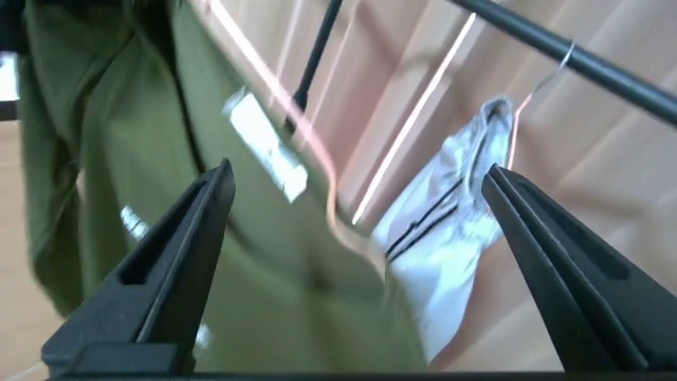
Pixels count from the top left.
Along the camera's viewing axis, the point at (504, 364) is seventy-six centimetres out.
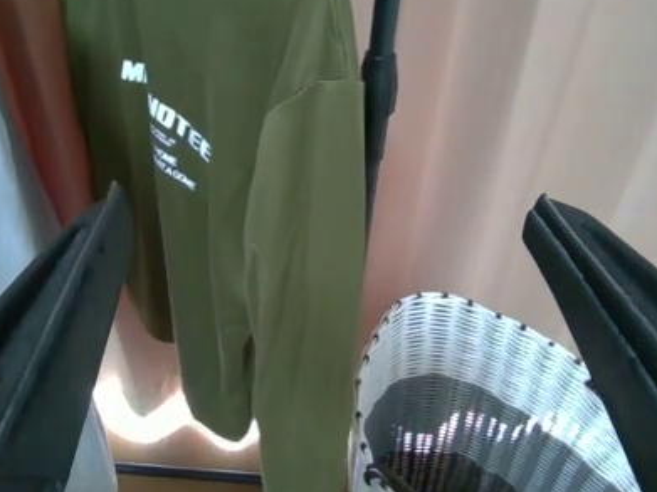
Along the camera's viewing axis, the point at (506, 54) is seventy centimetres out.
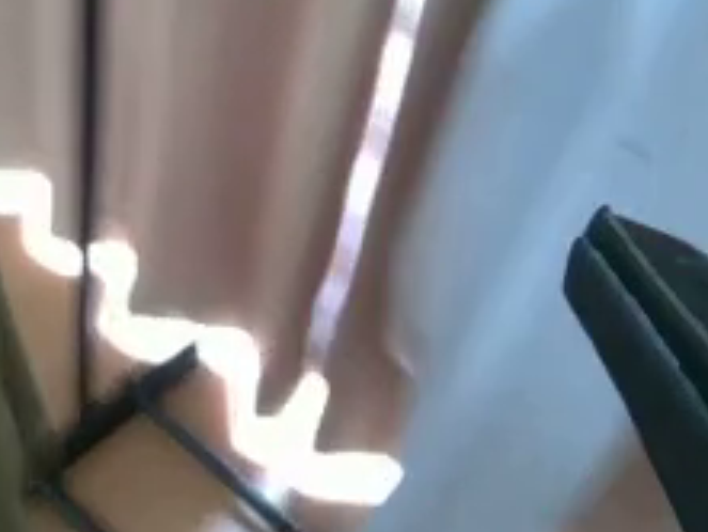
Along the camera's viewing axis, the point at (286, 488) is one hundred fifteen centimetres out.
